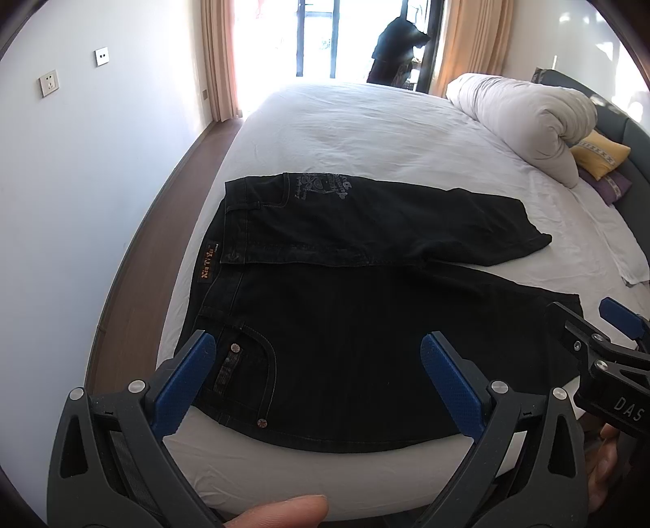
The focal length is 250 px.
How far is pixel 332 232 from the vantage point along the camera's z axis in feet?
1.21

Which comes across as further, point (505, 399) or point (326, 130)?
point (326, 130)

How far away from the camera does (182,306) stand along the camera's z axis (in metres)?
0.29

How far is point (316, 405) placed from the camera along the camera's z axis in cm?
23.0

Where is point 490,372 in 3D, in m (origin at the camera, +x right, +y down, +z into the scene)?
(0.233, 0.146, 0.249)

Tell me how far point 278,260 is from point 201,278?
10.7 cm

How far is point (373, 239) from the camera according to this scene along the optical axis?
36.6 centimetres

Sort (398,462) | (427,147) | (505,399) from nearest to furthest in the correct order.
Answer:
(505,399), (398,462), (427,147)

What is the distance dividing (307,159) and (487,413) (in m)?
0.55

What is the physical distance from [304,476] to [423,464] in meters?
0.13

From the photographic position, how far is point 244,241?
35.0cm

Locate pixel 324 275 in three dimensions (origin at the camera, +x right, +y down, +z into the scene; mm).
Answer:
(12, 17, 326)

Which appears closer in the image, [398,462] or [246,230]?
[398,462]

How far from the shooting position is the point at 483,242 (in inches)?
15.09

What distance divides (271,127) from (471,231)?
58.8cm

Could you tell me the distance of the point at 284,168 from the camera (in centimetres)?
49.5

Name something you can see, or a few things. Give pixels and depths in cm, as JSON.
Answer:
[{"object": "black pants", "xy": [366, 345], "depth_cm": 27.5}]

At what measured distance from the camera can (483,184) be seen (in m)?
0.54
